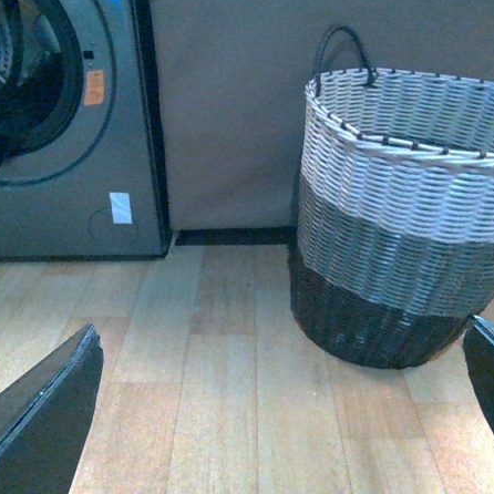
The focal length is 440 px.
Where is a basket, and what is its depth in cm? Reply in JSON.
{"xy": [424, 217], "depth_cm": 59.4}
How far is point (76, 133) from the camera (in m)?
0.873
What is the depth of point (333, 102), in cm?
81.7
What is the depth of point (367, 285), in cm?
69.0
